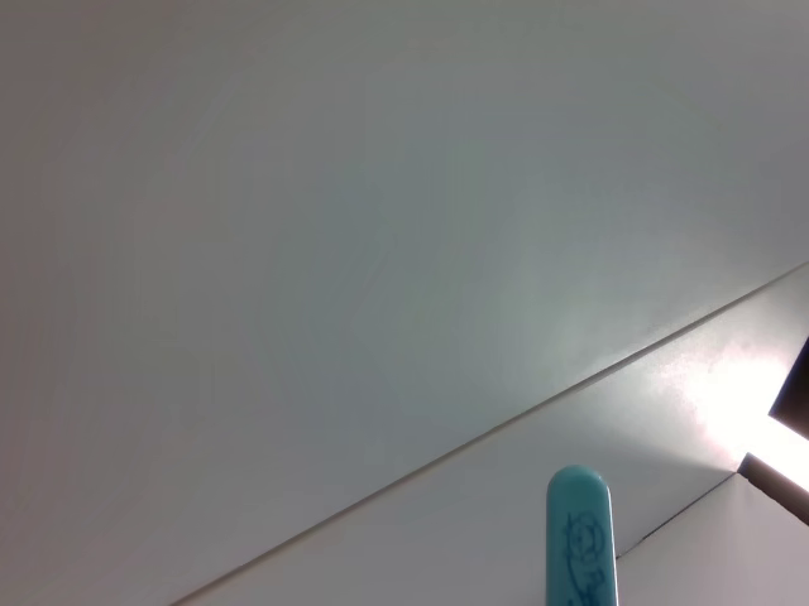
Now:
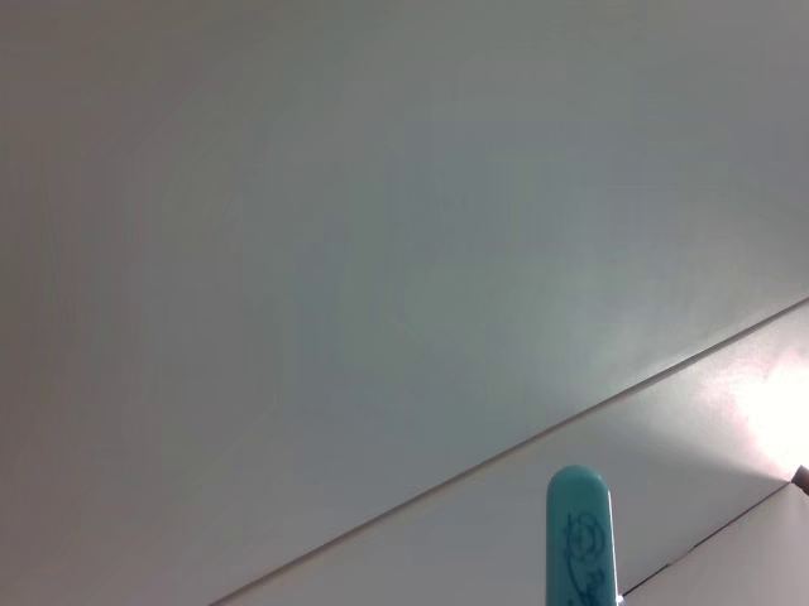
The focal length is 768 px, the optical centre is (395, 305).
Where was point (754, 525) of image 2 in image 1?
[701, 515]
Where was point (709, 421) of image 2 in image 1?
[655, 415]
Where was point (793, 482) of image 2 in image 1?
[739, 472]
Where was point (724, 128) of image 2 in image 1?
[664, 126]
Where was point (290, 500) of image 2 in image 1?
[226, 509]
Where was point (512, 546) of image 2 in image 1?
[460, 544]
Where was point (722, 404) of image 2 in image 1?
[667, 398]
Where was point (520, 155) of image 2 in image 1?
[456, 156]
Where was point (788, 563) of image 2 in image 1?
[734, 552]
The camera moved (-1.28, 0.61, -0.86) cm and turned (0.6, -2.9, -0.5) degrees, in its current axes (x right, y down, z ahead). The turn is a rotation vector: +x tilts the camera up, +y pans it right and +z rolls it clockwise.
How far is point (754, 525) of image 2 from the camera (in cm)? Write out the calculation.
Same point in image 1: (701, 515)
Lens distortion: small
Without the rotation = (701, 515) rotated by (-0.6, 2.9, 0.5) degrees = (746, 531)
Disparity in x = 746 - 754 = -8 px, too small to triangulate
Depth ≈ 99.3 cm
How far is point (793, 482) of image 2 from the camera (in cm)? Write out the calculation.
Same point in image 1: (739, 472)
Lens distortion: small
Without the rotation = (739, 472) rotated by (-0.6, 2.9, 0.5) degrees = (786, 488)
Disparity in x = 786 - 793 = -7 px, too small to triangulate
Depth ≈ 106.7 cm
